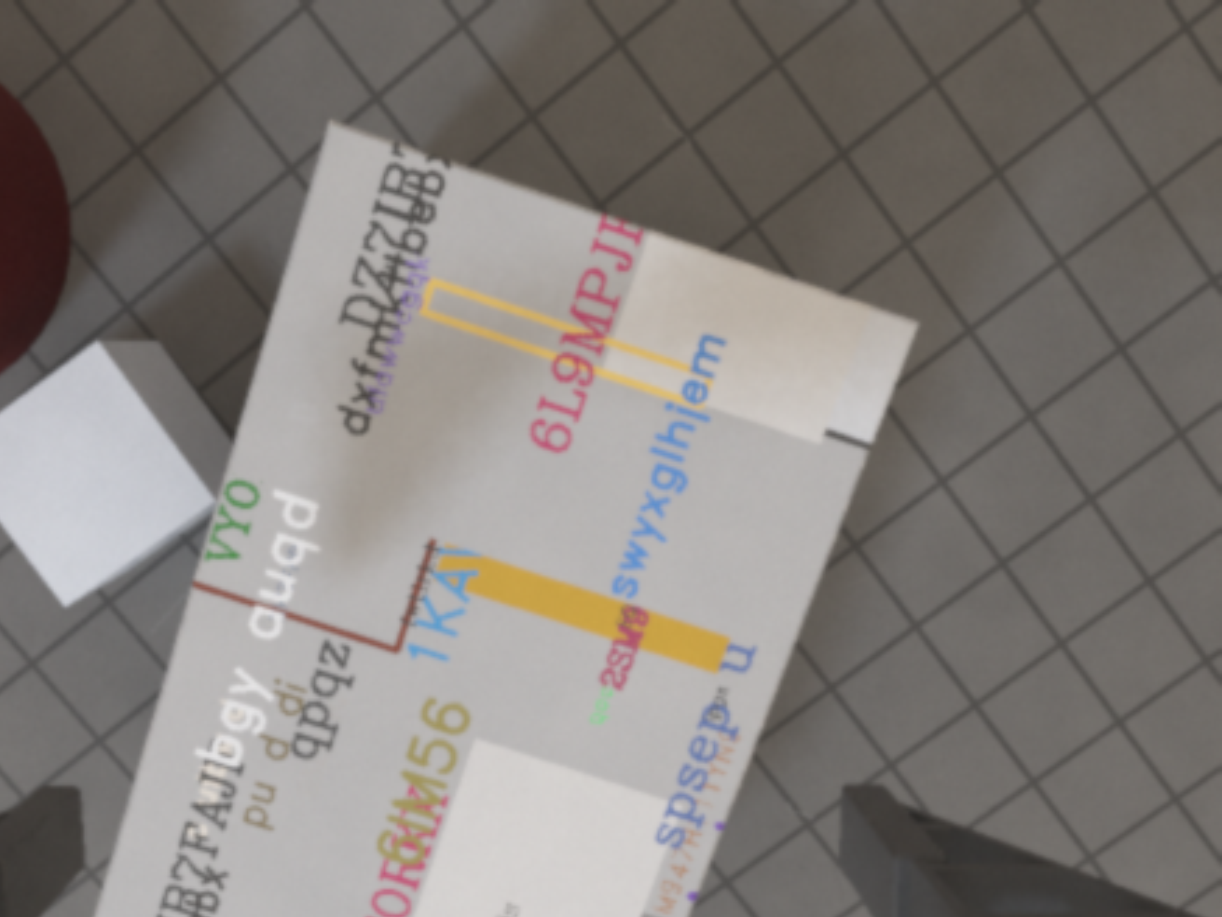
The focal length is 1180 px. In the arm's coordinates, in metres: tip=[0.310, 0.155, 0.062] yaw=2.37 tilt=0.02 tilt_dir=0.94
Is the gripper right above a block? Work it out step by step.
Block: pixel (99, 465)
Going straight down, the gripper lands at: (474, 709)
Gap right in the picture ≈ -0.084 m
Gap up in the picture ≈ 0.041 m
Picture right, in the arm's axes = (cos(yaw), sin(yaw)) = (cos(2.37), sin(2.37)) = (-0.717, 0.697)
Picture up, in the arm's axes = (-sin(yaw), cos(yaw)) = (-0.697, -0.717)
Move = gap right * picture right + gap up * picture up = -0.084 * (-0.717, 0.697) + 0.041 * (-0.697, -0.717) = (0.032, -0.088) m
Goal = tip + move = (0.310, 0.155) + (0.032, -0.088) = (0.342, 0.067) m
Length of the move = sqrt(0.032^2 + (-0.088)^2) = 0.094 m
Lined up (within 0.02 m)? 0.094 >= 0.02, so no
